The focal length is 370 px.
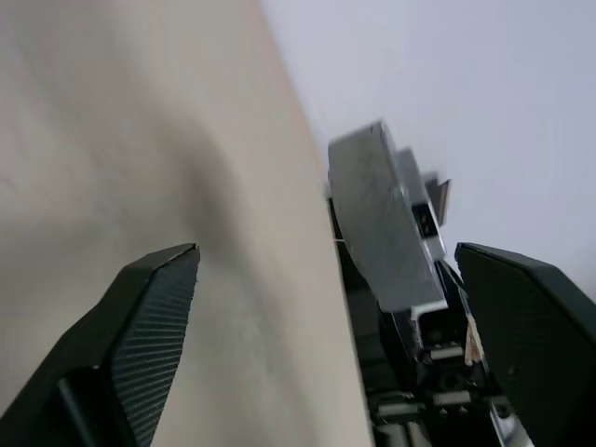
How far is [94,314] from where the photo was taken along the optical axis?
0.06m

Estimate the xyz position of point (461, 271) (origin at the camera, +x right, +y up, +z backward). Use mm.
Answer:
(46, -13, -102)

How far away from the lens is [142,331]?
66 mm

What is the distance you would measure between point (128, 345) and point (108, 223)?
97 millimetres

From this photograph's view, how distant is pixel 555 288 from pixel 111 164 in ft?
0.52

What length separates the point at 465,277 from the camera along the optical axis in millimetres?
101

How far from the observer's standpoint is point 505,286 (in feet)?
0.26

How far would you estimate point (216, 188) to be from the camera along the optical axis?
233 mm

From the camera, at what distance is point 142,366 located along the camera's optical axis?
66 millimetres

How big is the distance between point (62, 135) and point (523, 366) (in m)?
0.16

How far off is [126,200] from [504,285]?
14.4cm

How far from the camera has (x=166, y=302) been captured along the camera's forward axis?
3.03 inches

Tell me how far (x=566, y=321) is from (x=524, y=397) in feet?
0.08

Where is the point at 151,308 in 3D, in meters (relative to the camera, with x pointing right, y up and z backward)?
(-0.028, -0.016, -0.069)

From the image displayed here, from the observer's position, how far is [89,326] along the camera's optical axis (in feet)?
0.20

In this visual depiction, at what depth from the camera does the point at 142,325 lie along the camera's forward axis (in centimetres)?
6.6

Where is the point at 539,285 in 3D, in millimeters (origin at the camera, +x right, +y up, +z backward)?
(45, -11, -67)
